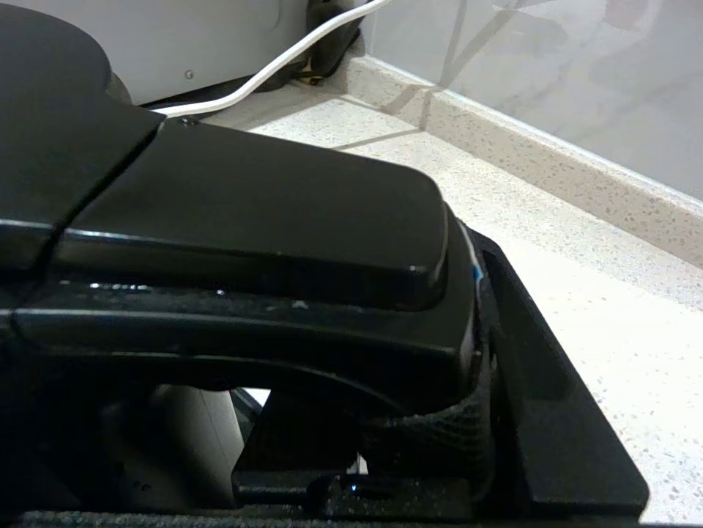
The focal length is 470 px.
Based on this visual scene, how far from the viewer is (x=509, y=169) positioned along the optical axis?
0.460m

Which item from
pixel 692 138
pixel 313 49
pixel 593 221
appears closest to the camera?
pixel 692 138

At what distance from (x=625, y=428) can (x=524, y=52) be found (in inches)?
12.54

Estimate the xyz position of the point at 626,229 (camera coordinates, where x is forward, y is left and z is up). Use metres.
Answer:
(0.406, -0.245, 0.030)

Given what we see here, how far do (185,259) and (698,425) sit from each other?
1.047 ft

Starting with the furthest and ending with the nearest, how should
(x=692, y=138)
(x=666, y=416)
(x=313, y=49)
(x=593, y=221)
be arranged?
(x=313, y=49)
(x=593, y=221)
(x=692, y=138)
(x=666, y=416)

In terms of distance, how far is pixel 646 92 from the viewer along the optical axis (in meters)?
0.363

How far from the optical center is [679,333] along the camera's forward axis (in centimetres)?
31.9

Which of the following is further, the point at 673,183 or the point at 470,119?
the point at 470,119

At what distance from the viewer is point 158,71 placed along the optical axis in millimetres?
401

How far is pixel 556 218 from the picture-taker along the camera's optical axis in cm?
41.2

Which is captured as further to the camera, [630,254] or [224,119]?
[224,119]

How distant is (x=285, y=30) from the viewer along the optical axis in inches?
18.69

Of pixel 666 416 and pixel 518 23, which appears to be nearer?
pixel 666 416

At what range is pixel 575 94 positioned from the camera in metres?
0.399

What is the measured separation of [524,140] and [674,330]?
0.691 feet

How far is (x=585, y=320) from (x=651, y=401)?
67 millimetres

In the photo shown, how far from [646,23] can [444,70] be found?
18.5 cm

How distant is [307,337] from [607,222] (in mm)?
429

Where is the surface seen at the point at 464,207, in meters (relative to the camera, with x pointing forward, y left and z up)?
(0.412, -0.100, 0.049)

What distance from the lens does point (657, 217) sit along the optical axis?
15.12 inches

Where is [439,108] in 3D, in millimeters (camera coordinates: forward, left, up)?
(483, -91, 160)

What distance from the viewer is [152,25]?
0.377 m
